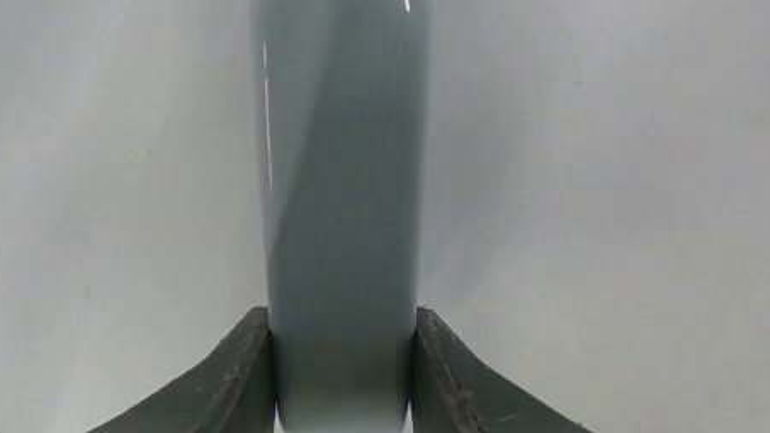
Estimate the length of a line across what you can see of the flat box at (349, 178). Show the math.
Real size ≈ 2.7 cm
Edge pixels: (262, 178), (420, 178)
Apparent size = 420 − 262 = 158 px
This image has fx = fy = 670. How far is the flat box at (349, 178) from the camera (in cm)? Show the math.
Depth = focal length × real size / apparent size = 670 × 2.7 / 158 = 11.4 cm
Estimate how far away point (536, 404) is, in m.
0.09
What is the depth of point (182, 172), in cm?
19.4
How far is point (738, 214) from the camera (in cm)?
15.2
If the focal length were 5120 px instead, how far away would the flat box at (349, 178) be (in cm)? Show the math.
Depth = focal length × real size / apparent size = 5120 × 2.7 / 158 = 87.5 cm
